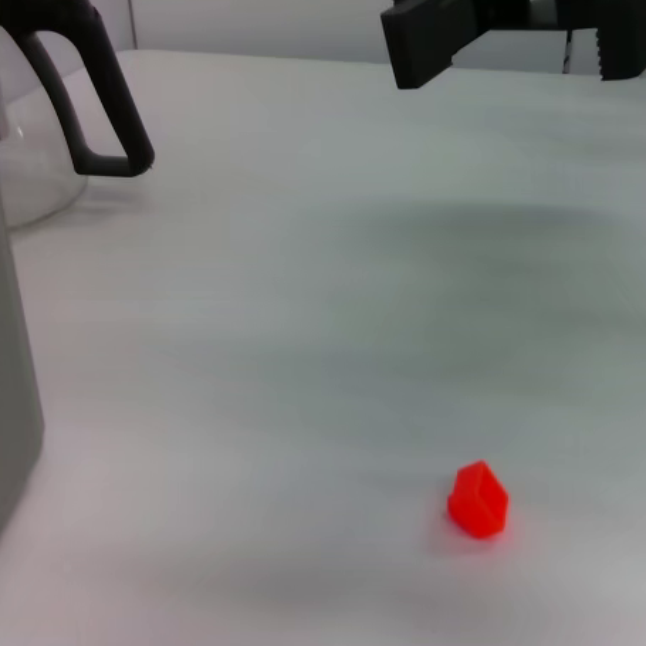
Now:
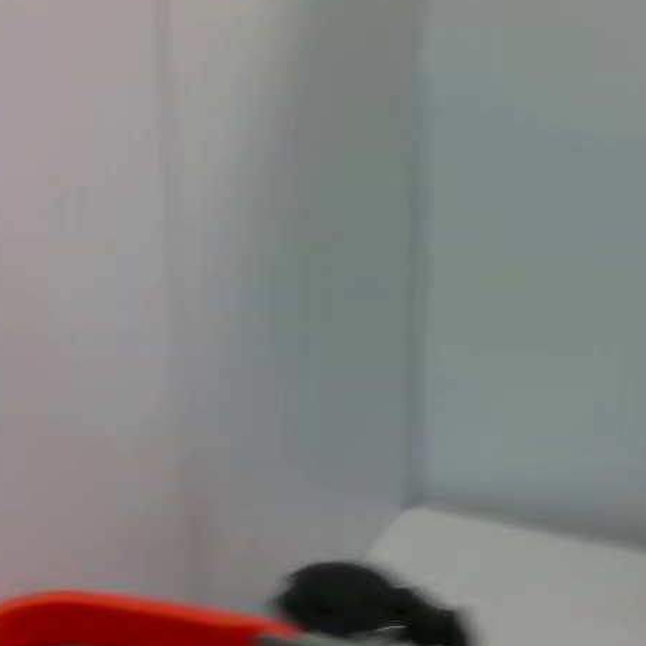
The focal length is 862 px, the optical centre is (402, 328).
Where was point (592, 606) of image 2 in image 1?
[347, 91]
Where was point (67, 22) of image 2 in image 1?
out of view
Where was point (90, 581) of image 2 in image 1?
out of view
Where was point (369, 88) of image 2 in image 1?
out of view
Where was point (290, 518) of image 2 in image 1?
out of view
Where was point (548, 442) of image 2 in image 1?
out of view
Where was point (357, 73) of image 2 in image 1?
out of view
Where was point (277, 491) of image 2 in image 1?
out of view
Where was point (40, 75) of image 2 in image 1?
out of view
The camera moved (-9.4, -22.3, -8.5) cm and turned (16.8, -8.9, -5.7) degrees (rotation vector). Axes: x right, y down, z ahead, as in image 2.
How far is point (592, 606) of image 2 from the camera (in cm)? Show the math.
Same point in image 1: (347, 91)
Lens distortion: small
With the camera's turn undone = (347, 91) rotated by (-16.8, 8.9, 5.7) degrees = (492, 352)
Shift in y = 352 - 606 = -254 px
Pixels from centre = 352 - 328 = 24 px
Depth = (focal length * move down - pixels from centre * move ahead) / shift = (862 * (-22.3) - 24 * (-8.5)) / (-254) = (-19222.6 - (-204)) / (-254) = -19018.6 / (-254) = 74.9 cm
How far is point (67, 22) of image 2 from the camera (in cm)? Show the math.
Same point in image 1: out of view, so can't triangulate
Depth by eye: about 42.1 cm
